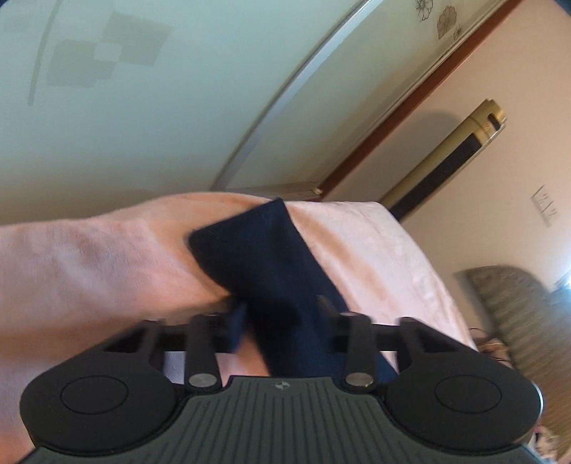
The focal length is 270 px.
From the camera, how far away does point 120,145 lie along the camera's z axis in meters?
0.35

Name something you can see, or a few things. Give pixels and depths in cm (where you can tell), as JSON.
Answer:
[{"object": "pink bedspread", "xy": [89, 264]}, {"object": "wardrobe door", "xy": [143, 100], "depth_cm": 30.2}]

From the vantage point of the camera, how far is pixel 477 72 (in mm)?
739

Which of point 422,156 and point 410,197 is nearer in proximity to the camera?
point 410,197

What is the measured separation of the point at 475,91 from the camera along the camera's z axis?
0.78 m

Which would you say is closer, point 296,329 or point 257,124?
point 296,329

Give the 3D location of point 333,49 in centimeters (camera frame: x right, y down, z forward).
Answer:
(10.0, -36.7, 41.7)

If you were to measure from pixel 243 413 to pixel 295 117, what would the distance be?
0.68m

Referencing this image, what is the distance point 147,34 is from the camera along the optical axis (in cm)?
20.8

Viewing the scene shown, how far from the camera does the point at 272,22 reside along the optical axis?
0.977ft

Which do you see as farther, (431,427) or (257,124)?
(257,124)

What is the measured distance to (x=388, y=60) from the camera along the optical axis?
60.0 centimetres

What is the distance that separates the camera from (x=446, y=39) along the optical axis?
628mm

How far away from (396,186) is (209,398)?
103.4 cm

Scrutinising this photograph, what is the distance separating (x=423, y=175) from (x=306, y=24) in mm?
705

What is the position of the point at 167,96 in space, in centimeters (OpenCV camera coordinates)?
(-16.8, -20.7, 32.6)

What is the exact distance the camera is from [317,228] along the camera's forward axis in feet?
0.76

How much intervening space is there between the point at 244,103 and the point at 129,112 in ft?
0.72
